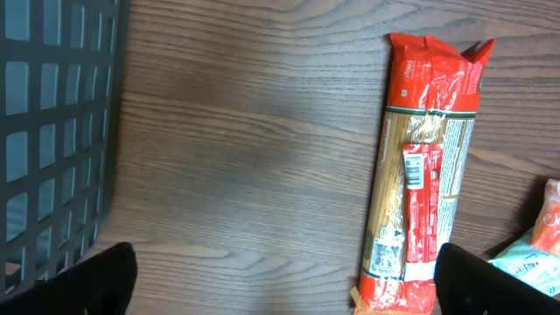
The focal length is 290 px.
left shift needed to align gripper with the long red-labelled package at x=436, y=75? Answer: no
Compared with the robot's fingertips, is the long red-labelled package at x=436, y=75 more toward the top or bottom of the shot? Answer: top
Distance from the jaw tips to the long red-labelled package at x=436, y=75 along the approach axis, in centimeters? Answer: 18.2
